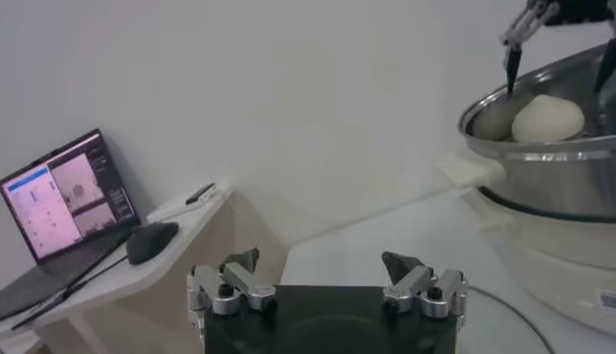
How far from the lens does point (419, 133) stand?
0.666 metres

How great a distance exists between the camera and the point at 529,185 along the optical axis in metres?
0.287

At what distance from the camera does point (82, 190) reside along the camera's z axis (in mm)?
771

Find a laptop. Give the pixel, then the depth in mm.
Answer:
(62, 198), 787 mm

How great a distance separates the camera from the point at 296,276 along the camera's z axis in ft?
2.168

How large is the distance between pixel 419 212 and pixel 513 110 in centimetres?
29.0

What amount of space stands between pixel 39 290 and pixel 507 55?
2.833ft

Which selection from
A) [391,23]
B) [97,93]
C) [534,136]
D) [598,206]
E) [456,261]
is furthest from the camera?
[97,93]

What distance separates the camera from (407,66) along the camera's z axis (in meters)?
0.624

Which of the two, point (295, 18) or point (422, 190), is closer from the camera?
point (295, 18)

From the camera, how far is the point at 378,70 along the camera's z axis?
24.92 inches

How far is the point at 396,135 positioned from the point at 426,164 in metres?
0.094

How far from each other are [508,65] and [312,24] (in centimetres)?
37.3

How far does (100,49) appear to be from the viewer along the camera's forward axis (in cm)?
68.3

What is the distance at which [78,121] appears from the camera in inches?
29.37

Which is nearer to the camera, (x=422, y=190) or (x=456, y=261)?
(x=456, y=261)

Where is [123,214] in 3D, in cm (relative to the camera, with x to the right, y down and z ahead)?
(-45.2, 8.9, 76.5)

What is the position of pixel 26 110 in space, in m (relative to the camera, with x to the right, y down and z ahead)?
(-0.678, -0.164, 0.751)
